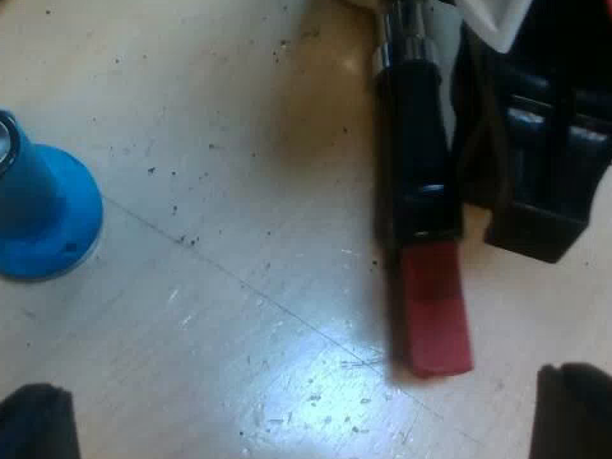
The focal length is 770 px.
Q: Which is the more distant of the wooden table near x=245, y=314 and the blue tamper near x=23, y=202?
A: The wooden table.
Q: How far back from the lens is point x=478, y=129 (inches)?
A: 9.5 inches.
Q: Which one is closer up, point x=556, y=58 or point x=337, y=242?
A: Point x=556, y=58.
